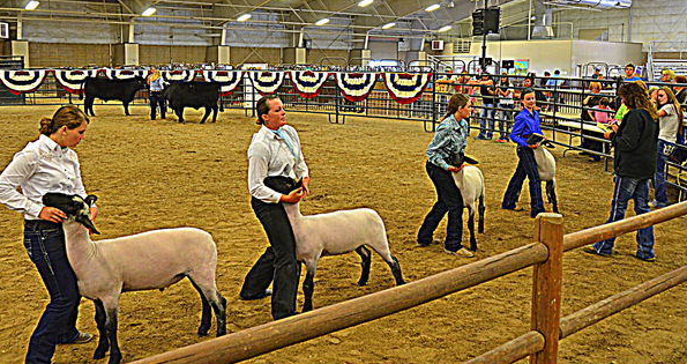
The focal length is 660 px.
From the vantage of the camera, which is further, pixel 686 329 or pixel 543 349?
pixel 686 329

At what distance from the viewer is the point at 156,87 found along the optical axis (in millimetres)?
17739

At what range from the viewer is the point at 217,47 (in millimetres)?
34083

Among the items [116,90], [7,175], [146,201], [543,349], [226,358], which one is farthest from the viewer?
[116,90]

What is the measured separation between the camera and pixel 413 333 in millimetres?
4240

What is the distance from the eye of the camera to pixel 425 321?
4452 millimetres

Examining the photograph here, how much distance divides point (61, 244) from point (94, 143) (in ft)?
33.1

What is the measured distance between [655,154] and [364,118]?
567 inches

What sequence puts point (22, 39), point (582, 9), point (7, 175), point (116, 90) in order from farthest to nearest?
point (582, 9), point (22, 39), point (116, 90), point (7, 175)

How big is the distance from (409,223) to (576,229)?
1.76m

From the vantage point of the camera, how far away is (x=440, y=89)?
17.9m

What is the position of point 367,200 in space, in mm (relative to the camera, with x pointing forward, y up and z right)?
(8229, -229, 301)

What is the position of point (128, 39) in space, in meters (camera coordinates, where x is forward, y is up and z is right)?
(31.98, 6.87, -10.39)

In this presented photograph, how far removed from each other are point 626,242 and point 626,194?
0.92 meters

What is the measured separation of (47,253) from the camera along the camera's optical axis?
138 inches

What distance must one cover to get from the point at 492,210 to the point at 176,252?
4793 millimetres

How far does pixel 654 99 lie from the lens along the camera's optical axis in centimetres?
789

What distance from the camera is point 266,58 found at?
3664 centimetres

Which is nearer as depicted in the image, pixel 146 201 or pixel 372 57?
pixel 146 201

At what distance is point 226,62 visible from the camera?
3427 centimetres

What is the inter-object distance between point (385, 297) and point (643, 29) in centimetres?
3543

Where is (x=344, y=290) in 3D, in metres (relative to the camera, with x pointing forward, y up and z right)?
(5.10, -0.83, 0.01)

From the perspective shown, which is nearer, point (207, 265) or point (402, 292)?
point (402, 292)
